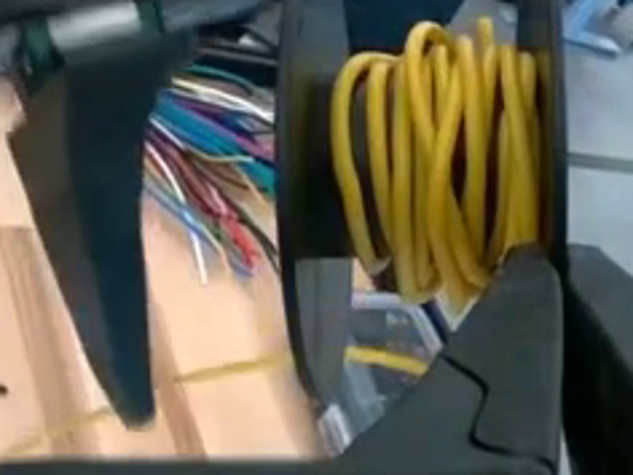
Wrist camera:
The black spool located at x=417, y=143 is less than 93 millimetres from camera, true? Return a boolean.
false

What's the z-distance of point x=205, y=344 from the camera?
448 millimetres

Point x=242, y=253 and point x=210, y=403: which of them is farther from the lens?
point x=242, y=253

Between point x=143, y=398 and point x=449, y=146, which is nearer the lens?
point x=449, y=146

Estimate the camera's range to point x=438, y=393.
68 millimetres

